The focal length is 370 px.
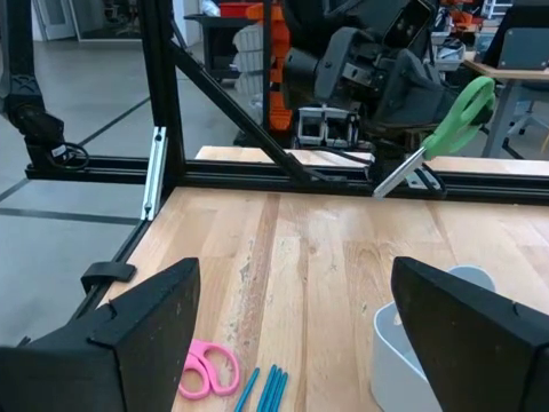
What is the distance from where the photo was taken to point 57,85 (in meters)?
4.459

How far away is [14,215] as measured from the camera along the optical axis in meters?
2.144

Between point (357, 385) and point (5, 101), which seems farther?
point (5, 101)

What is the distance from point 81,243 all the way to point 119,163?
57.74 inches

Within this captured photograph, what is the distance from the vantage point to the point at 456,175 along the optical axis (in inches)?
25.41

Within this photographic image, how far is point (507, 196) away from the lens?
598mm

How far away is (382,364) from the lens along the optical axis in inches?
11.21

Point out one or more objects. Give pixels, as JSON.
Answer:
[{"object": "blades", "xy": [398, 175]}]

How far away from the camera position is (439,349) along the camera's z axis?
0.084 m

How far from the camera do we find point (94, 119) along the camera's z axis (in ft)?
11.098

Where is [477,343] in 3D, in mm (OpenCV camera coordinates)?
(39, 26, 72)

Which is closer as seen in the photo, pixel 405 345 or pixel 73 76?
pixel 405 345

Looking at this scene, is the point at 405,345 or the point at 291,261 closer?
the point at 405,345

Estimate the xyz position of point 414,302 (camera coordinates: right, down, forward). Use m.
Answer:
(0.035, 0.024, 0.095)

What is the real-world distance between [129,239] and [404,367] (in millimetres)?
387

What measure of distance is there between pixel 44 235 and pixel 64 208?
10.96 inches

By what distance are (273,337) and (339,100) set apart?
0.234m

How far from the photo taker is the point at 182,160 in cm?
62.4
